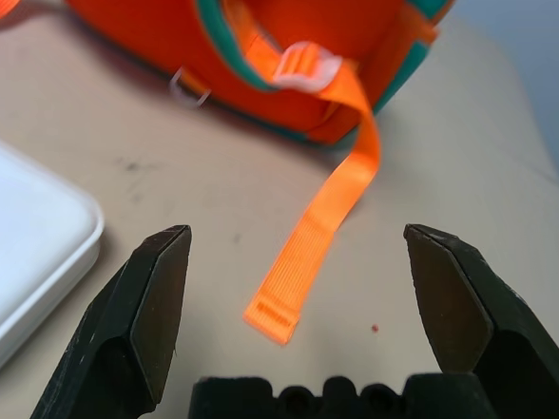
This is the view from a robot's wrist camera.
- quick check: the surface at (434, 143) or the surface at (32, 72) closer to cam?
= surface at (32, 72)
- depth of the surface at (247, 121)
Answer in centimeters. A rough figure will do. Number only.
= 29
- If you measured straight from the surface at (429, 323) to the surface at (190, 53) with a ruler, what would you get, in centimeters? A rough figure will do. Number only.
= 21
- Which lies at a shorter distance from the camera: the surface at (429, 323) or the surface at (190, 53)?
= surface at (429, 323)
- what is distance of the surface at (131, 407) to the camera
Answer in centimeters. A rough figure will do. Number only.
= 8
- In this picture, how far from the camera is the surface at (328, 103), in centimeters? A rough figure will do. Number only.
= 26
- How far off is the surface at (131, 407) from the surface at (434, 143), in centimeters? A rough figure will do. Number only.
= 42
